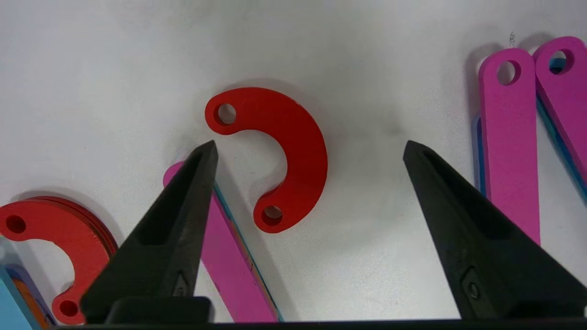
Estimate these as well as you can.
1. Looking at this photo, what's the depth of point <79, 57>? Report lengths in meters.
Point <79, 57> lies at roughly 0.134 m from the camera.
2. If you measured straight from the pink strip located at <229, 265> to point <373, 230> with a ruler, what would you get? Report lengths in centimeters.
The vector from the pink strip located at <229, 265> to point <373, 230> has a length of 7.2 cm.
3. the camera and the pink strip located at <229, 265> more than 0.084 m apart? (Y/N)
Y
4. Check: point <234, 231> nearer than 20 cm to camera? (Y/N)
Y
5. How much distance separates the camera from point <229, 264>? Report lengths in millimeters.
The camera sees point <229, 264> at a depth of 140 mm.
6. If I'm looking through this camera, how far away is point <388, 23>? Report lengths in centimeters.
Looking through the camera, point <388, 23> is about 12.6 cm away.
